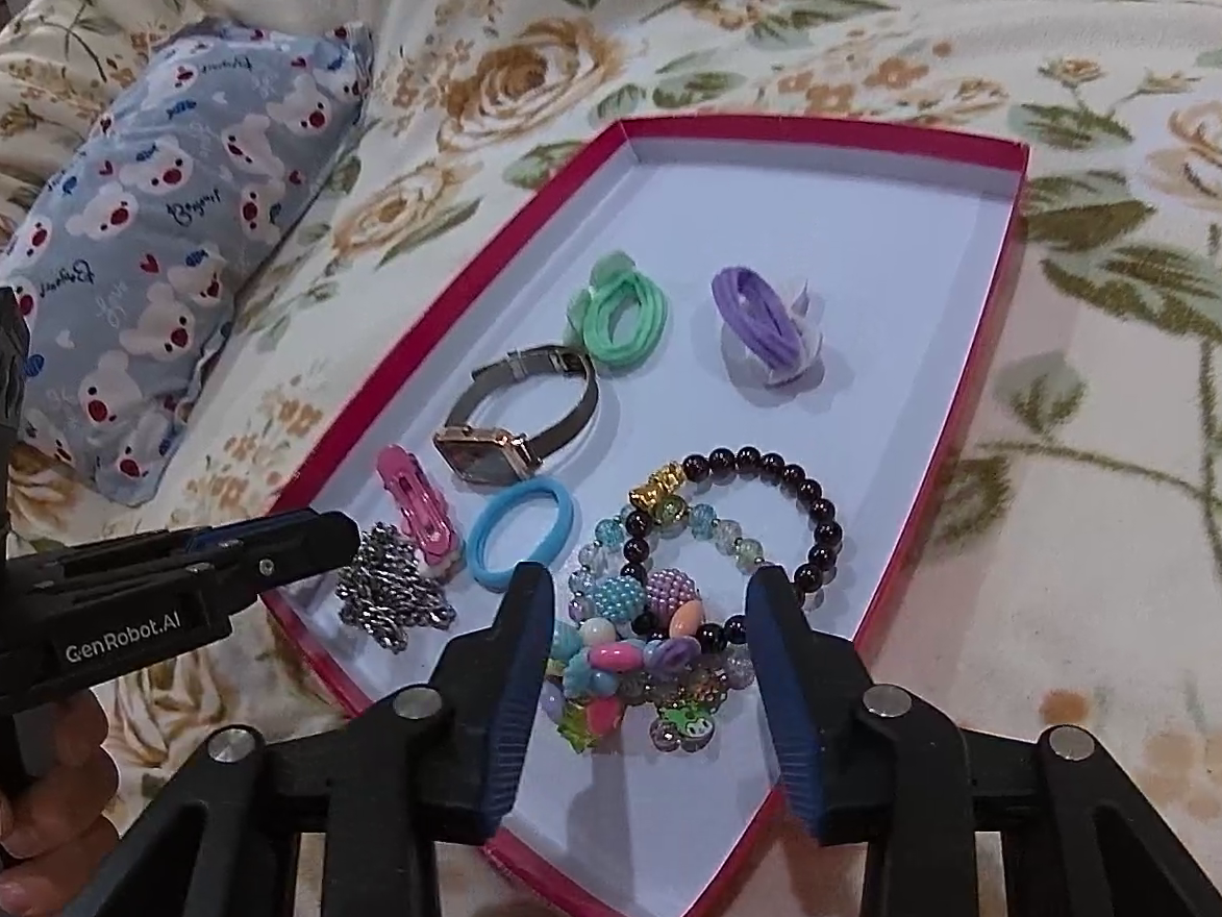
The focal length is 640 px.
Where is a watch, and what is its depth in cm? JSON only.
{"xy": [481, 454], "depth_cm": 21.9}
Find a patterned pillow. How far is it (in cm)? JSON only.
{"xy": [128, 266], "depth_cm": 41.6}
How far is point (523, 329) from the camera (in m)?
0.278
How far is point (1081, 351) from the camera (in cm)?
17.2
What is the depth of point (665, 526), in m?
0.189
